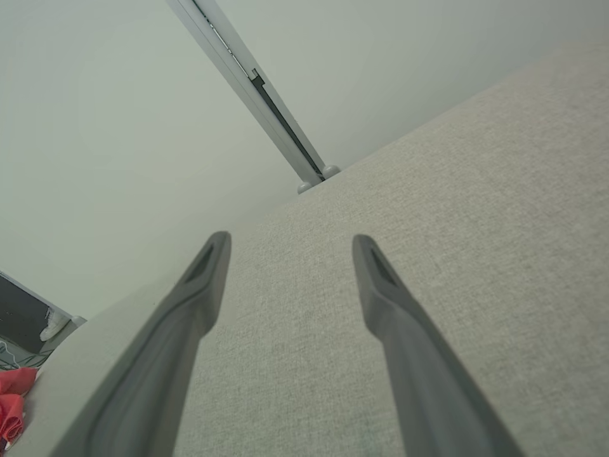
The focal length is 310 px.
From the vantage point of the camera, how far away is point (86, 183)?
0.747 m

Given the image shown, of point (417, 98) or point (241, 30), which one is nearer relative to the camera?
point (241, 30)

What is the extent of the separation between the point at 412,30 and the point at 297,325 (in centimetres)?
57.1

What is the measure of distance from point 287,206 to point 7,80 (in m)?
0.682

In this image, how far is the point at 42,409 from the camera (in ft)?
1.343

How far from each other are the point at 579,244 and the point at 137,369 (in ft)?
0.719

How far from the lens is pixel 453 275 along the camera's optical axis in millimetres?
202

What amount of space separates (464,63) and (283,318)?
1.968 ft

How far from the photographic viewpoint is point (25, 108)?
0.641 meters

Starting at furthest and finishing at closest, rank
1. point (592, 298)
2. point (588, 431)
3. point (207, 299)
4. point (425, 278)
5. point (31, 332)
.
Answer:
1. point (31, 332)
2. point (425, 278)
3. point (592, 298)
4. point (588, 431)
5. point (207, 299)

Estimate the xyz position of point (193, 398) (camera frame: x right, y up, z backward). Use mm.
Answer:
(-91, -140, -253)

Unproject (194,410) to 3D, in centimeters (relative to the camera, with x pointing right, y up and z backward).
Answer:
(-8.7, -14.5, -24.4)

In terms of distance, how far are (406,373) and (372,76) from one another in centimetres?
64.1

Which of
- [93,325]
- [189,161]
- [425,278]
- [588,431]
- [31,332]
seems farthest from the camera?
[31,332]

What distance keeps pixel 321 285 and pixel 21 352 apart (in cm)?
231.4

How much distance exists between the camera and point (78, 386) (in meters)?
0.396

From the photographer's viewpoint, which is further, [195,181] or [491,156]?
[195,181]

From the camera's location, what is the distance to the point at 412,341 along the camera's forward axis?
0.072 metres

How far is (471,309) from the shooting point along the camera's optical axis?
18.1cm

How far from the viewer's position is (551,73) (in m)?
0.302

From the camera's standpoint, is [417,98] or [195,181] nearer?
[417,98]

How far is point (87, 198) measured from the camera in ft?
2.541

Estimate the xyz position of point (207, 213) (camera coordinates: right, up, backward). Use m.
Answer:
(-0.247, 0.039, -0.791)
